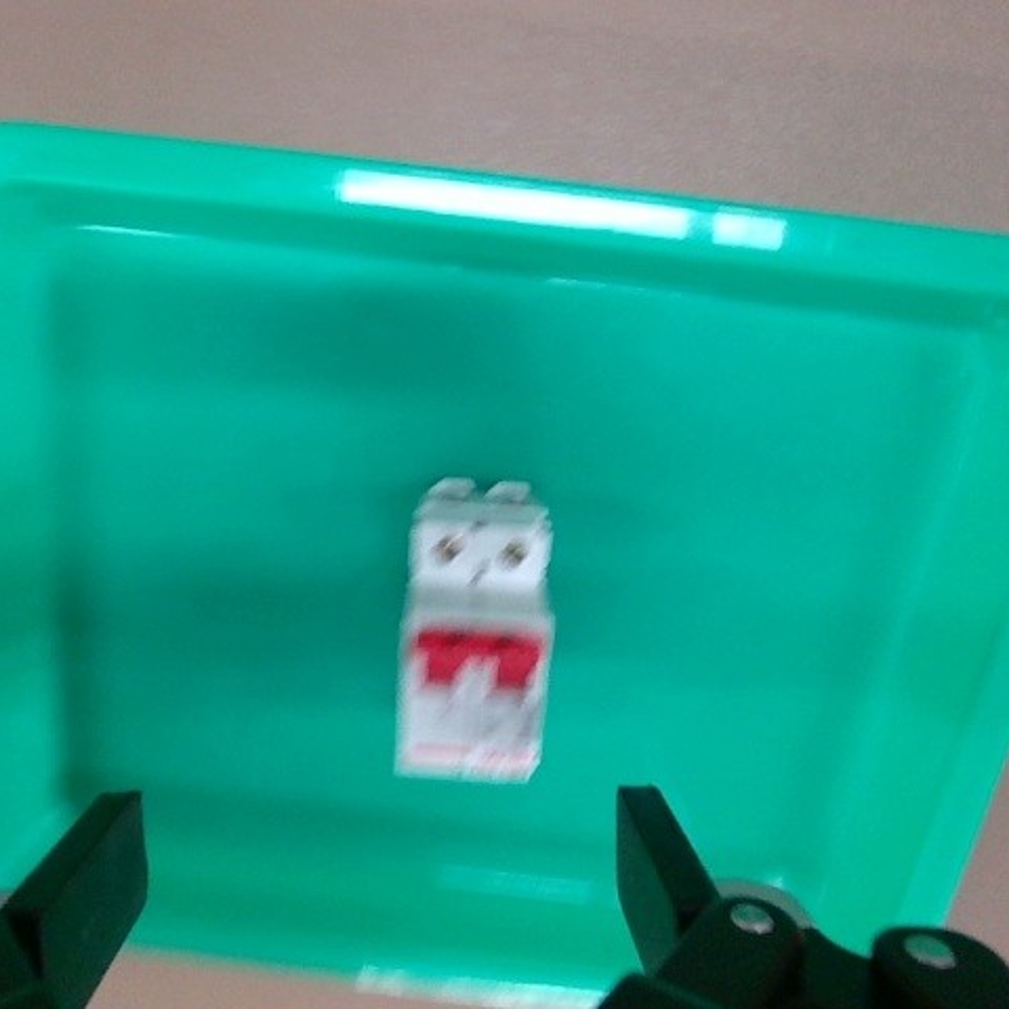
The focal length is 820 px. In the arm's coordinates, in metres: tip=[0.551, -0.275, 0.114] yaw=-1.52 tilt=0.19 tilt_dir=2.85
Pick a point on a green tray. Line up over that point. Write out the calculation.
Green tray: at (804, 436)
Spot straight below the gripper: (399, 695)
Error right in the image ≈ 0.119 m
Error up in the image ≈ 0.053 m
Image right, in the arm's axes = (cos(yaw), sin(yaw)) = (cos(-1.52), sin(-1.52)) = (0.051, -0.999)
Image up, in the arm's axes = (-sin(yaw), cos(yaw)) = (0.999, 0.051)
Move = error right · image right + error up · image up = 0.119 · (0.051, -0.999) + 0.053 · (0.999, 0.051) = (0.059, -0.116) m
Target = tip + move = (0.551, -0.275) + (0.059, -0.116) = (0.610, -0.391) m
Distance to move = √(0.059² + (-0.116)²) = 0.130 m
Lined up already (within 0.02 m)? 0.130 ≥ 0.02, so no
